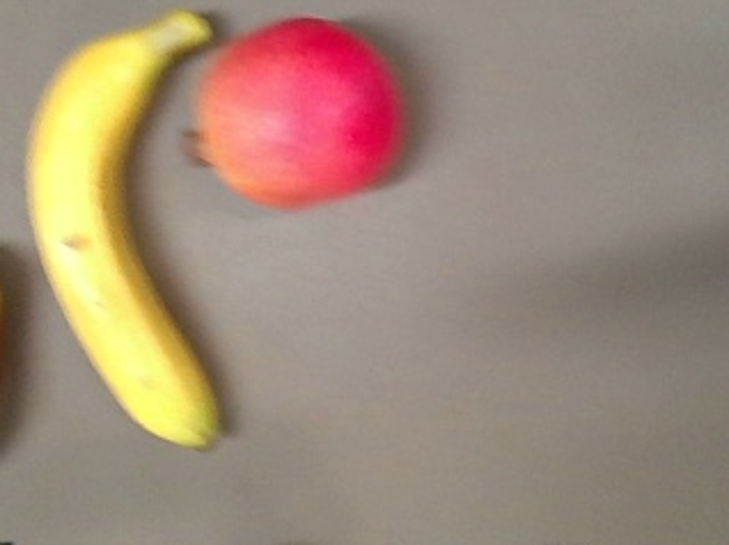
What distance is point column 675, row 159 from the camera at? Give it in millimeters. Approx. 359 mm
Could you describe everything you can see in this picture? A curved yellow banana with a few small brown marks lies on a plain grey surface, next to a round pinkish-red fruit near the top. A sliver of something orange peeks in at the left edge. The right side is mostly empty apart from a soft shadow, and the image is a bit blurry.
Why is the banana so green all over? It isn't green; it's mostly yellow.
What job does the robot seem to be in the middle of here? Possibly picking up or sorting fruit.
